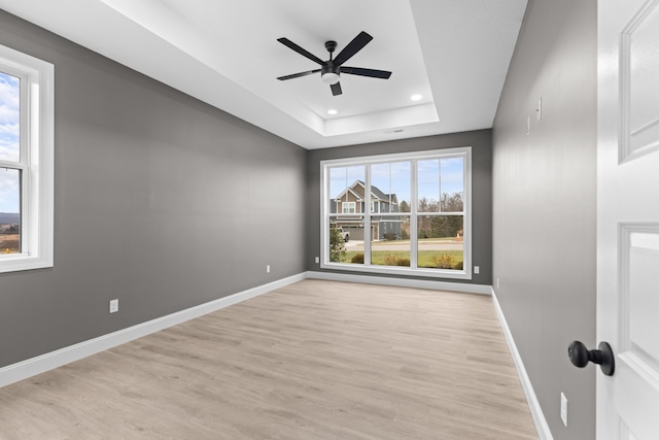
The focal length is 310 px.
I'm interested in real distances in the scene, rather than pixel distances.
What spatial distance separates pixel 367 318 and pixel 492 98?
3034 millimetres

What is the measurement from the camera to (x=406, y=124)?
4.77 metres

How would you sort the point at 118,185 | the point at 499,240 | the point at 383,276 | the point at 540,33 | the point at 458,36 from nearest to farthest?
the point at 540,33 < the point at 458,36 < the point at 118,185 < the point at 499,240 < the point at 383,276

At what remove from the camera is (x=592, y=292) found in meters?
1.06

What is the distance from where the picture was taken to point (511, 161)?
9.21ft

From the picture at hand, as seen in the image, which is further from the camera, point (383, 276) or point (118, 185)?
point (383, 276)

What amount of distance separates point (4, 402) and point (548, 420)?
328cm

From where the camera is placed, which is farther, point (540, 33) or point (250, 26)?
point (250, 26)

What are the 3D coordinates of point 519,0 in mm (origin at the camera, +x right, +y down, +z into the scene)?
(1294, -1494, 2123)

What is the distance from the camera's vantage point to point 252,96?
3.76 meters

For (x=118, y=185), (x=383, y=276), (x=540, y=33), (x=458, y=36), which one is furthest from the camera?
(x=383, y=276)

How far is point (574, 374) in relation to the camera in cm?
125

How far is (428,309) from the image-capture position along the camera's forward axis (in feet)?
13.4

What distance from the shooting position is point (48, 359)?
246 centimetres

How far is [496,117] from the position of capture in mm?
4090

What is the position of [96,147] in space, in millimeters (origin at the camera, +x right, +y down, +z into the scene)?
(-2096, -648, 2801)

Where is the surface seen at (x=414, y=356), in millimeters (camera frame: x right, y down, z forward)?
(737, 1179, 2703)

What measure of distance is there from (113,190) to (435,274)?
4663mm

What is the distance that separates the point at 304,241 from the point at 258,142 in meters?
2.21

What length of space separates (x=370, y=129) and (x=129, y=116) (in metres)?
3.31

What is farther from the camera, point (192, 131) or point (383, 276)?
point (383, 276)

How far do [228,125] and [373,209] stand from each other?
9.95 ft

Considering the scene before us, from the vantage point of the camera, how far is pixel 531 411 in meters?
1.90
